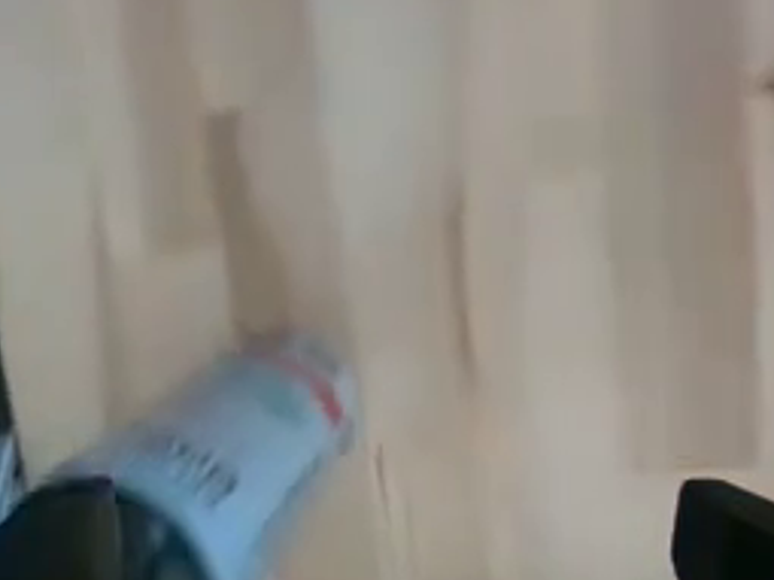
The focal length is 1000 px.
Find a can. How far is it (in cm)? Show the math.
Position in the image: (217, 466)
Edges: (155, 415), (265, 579)
Span in pixels = sqrt((265 - 155)**2 + (579 - 415)**2) = 197 px
Actual span ~ 4.8 cm
Distance = focal length * actual span / span in pixels = 1000 * 4.8 / 197 = 24.4 cm
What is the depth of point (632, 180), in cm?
31.9
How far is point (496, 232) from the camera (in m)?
0.333
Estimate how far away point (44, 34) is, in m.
0.354
